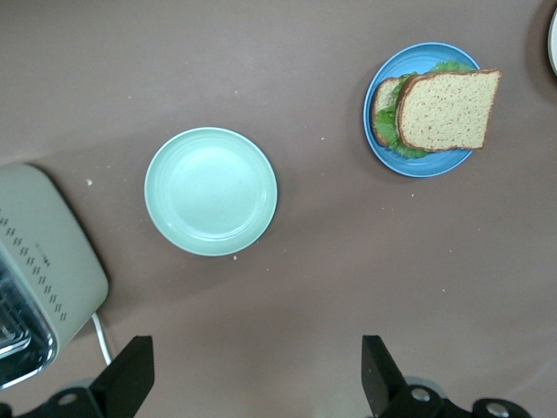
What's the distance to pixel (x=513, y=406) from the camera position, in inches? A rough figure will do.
4 in
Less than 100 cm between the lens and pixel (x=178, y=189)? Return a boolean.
true
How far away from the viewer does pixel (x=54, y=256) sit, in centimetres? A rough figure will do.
46 cm
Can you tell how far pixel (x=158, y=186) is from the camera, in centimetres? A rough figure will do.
54 cm
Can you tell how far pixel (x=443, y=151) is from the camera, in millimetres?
563 mm
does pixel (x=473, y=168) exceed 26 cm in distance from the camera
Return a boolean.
true
